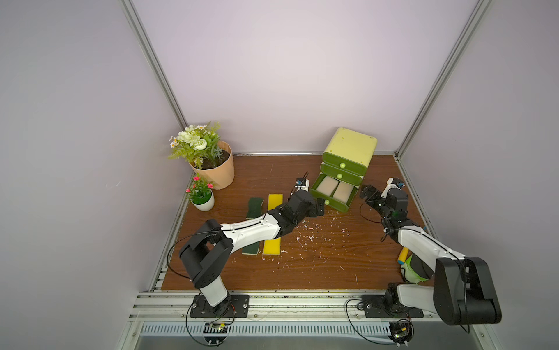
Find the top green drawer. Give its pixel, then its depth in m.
(339, 162), 0.925 m
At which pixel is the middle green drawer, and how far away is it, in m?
(330, 170), 0.974 m
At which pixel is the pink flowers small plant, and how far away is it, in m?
(200, 192), 0.955 m
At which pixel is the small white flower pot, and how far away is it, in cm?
(208, 206), 94.9 cm
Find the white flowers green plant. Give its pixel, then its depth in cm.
(199, 144), 84.3 cm
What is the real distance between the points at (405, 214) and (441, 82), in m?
0.627
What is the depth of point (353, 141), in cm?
99.6
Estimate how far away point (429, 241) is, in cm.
53.7
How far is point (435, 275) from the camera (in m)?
0.458
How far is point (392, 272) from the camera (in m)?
0.814
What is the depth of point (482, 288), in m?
0.420
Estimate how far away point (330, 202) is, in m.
0.978
